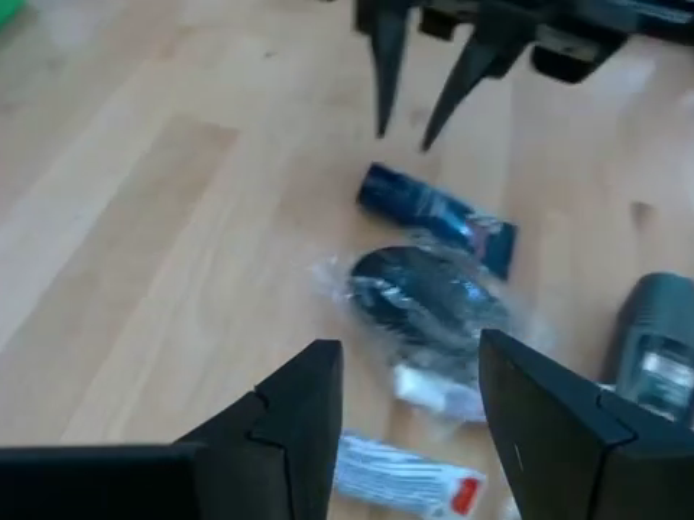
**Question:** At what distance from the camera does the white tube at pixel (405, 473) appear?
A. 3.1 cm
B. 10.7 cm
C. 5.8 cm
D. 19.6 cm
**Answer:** D

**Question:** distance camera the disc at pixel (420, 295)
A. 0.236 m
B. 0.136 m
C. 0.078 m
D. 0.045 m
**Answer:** A

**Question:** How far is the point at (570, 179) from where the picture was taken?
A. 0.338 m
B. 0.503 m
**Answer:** A

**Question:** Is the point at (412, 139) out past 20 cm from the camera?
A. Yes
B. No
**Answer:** A

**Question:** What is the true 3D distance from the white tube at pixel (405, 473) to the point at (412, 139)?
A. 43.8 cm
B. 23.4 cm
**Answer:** B

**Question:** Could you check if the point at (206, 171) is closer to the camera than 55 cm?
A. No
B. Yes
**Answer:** B

